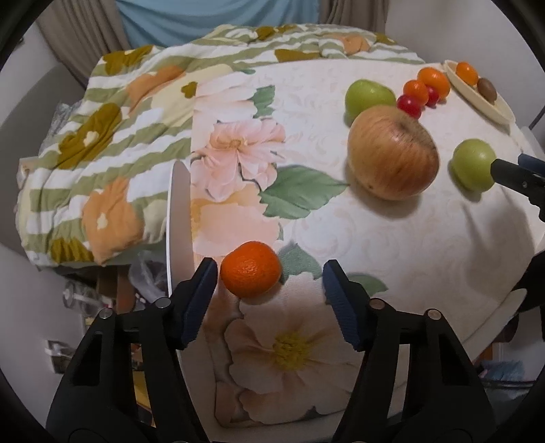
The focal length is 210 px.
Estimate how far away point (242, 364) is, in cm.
10.8
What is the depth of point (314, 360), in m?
0.106
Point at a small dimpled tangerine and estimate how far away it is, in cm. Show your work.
Location: (250, 273)
Opposite edges: (225, 288), (276, 253)
Size in the image = √((276 - 225)² + (288 - 253)²) = 62 px
Physical size ≈ 3.5 cm
Distance = focal length × physical size / size in the image = 210 × 3.5 / 62 = 11.9 cm
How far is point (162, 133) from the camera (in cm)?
51.4
